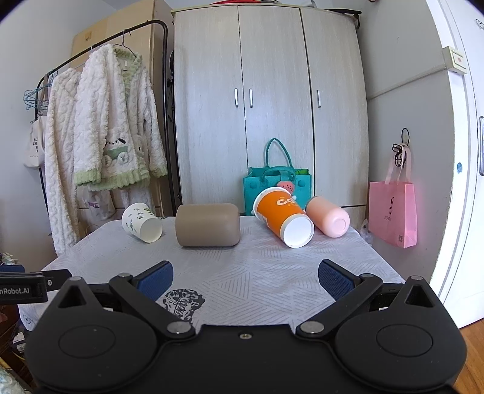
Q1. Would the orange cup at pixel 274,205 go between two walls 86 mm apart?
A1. yes

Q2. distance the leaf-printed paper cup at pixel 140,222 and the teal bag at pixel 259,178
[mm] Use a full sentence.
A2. The Euclidean distance from the leaf-printed paper cup at pixel 140,222 to the teal bag at pixel 259,178 measures 613 mm.

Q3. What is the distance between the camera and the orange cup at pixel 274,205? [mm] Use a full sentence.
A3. In camera coordinates, the orange cup at pixel 274,205 has a depth of 412 mm.

